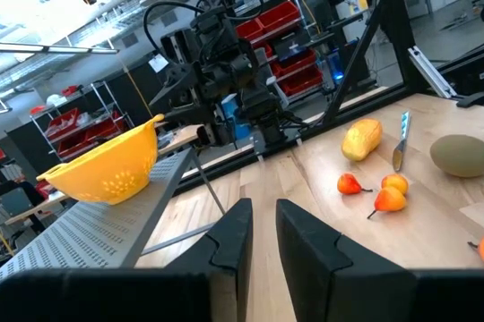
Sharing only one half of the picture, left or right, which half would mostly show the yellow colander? left
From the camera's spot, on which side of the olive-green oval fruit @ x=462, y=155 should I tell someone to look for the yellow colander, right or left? left
